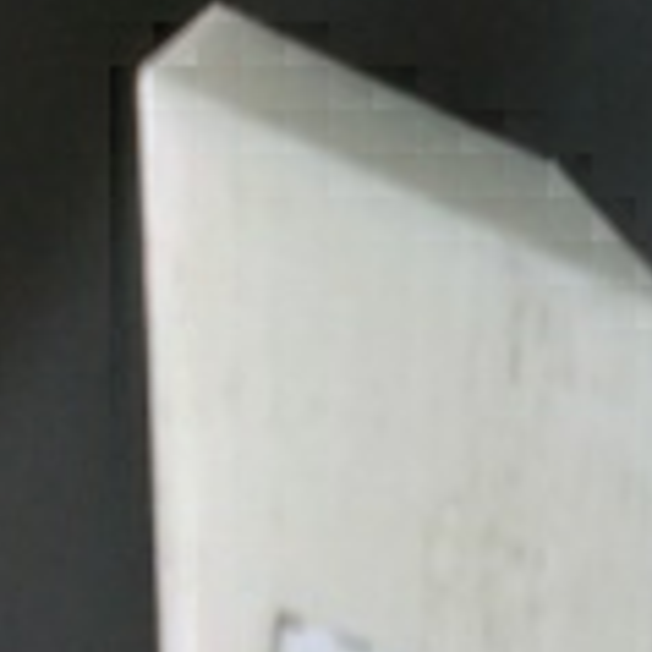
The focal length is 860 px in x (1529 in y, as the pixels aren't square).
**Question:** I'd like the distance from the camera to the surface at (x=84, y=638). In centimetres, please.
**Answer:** 13.5 centimetres

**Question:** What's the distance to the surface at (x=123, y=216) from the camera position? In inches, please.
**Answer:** 4.9 inches

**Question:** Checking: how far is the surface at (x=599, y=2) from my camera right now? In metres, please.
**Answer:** 0.113 metres

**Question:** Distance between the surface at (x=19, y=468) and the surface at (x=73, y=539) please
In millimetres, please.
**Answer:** 10 millimetres

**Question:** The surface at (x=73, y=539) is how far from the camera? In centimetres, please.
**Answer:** 13.3 centimetres

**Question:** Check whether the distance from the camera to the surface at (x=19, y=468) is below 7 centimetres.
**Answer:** no

